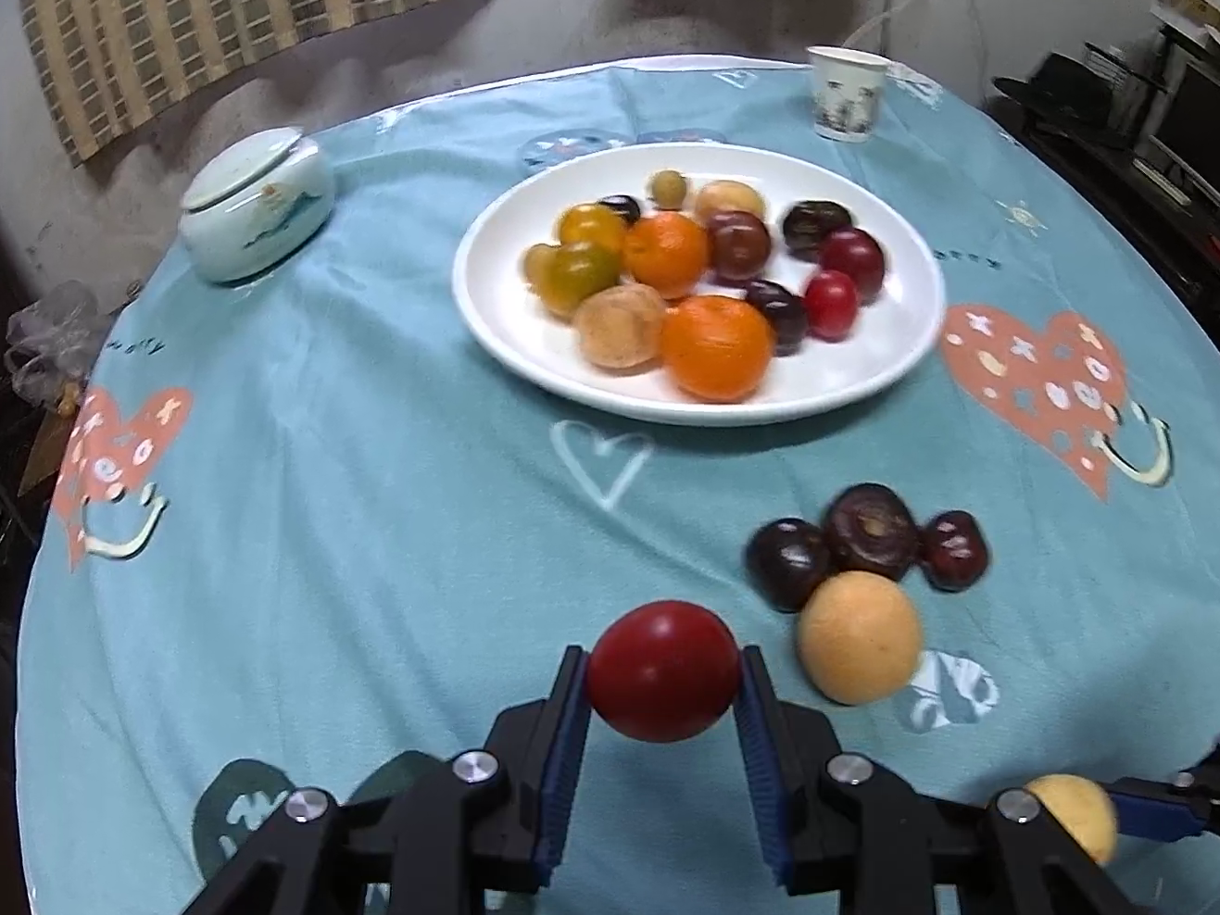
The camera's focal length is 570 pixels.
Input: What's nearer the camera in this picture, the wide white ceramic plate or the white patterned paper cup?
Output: wide white ceramic plate
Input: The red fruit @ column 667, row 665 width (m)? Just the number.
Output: 0.030
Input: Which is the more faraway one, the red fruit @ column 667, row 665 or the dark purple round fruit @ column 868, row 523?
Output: dark purple round fruit
